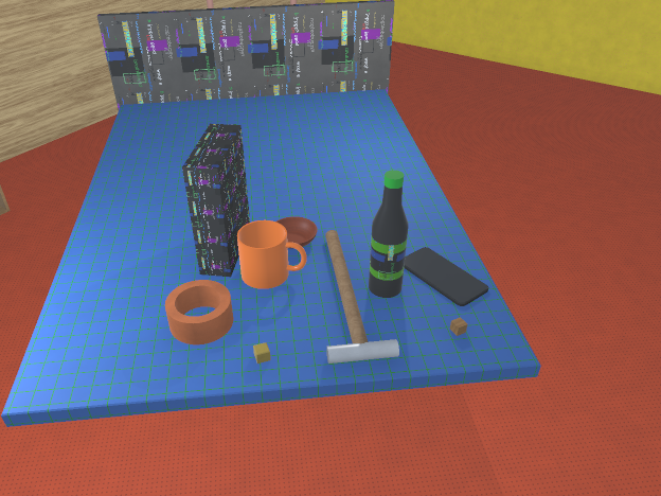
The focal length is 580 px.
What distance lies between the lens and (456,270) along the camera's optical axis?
107.8cm

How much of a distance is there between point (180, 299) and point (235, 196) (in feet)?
0.724

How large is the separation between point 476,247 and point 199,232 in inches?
57.40

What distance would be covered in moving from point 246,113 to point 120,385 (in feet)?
3.280

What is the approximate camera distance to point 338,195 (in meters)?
1.304

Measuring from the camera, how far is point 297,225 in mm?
1185

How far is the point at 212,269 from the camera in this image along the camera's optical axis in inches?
41.91

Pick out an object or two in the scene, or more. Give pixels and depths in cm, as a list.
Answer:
- box (217, 197): 96.8 cm
- cube (262, 353): 89.1 cm
- phone (445, 277): 106.3 cm
- mug (268, 260): 100.8 cm

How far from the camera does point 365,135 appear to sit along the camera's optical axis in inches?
61.06

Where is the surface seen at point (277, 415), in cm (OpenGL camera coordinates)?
(-15.0, -46.8, -160.5)

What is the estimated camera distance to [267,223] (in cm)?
106.2

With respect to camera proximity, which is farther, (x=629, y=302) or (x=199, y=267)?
(x=629, y=302)

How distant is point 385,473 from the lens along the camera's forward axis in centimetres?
147.0

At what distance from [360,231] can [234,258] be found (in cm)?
27.0

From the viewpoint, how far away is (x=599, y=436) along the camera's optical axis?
157.0cm

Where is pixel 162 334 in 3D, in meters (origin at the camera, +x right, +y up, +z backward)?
(-0.280, -0.144, -0.950)

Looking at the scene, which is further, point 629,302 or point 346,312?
point 629,302

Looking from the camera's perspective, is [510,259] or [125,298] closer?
[125,298]
